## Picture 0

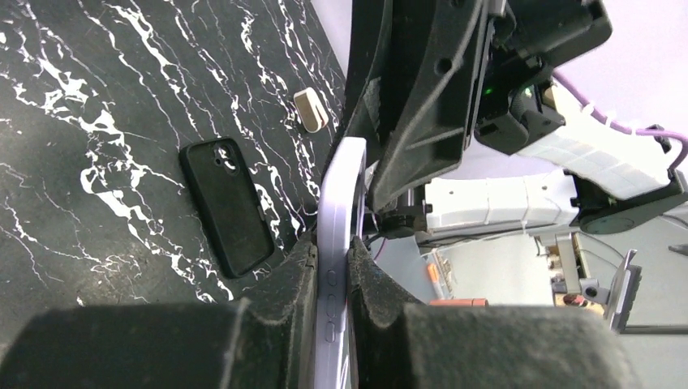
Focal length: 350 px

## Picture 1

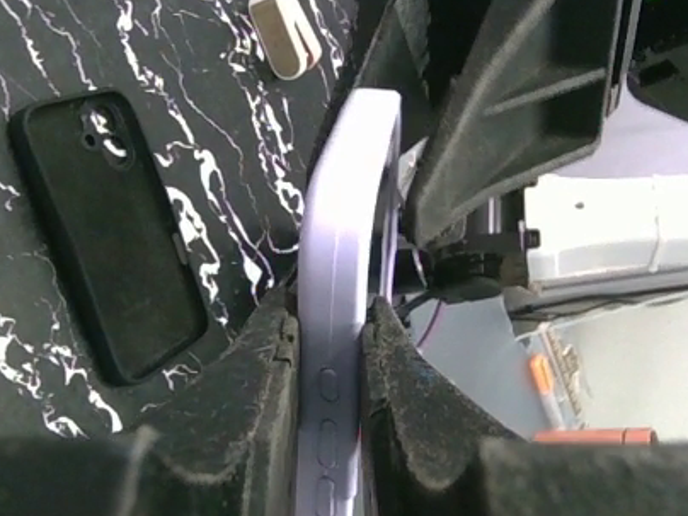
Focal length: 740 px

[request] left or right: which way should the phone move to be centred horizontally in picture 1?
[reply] Right
